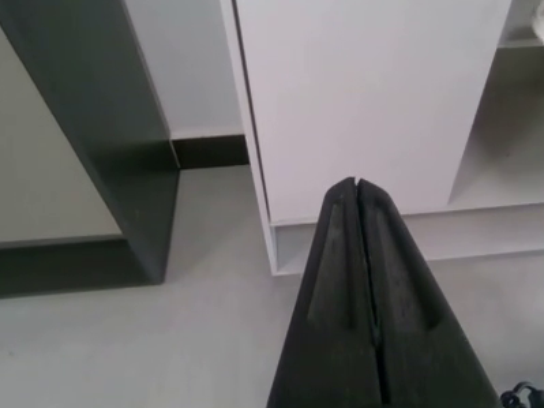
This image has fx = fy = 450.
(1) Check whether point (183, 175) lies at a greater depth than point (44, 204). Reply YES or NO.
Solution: YES.
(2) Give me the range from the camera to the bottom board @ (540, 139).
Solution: Approximately 51 centimetres.
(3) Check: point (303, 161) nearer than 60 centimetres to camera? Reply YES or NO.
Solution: YES.
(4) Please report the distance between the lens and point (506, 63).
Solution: Approximately 55 centimetres.
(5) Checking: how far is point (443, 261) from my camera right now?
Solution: Approximately 55 centimetres.
